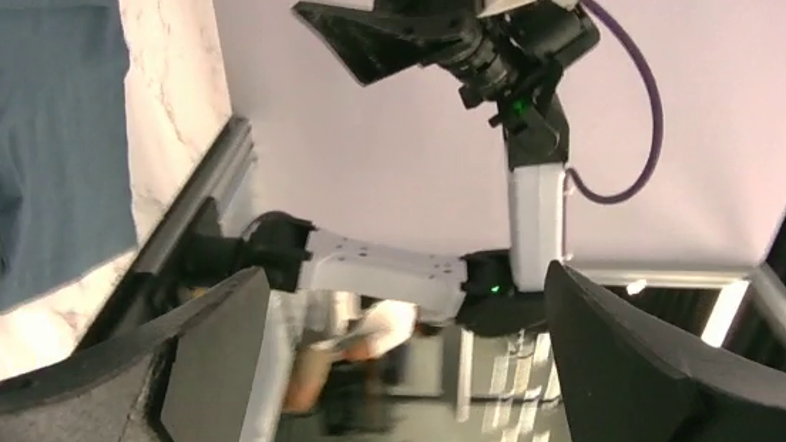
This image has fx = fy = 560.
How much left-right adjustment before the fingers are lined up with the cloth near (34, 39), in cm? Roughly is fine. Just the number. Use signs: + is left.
27
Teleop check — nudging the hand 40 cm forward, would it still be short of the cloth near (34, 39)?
No.
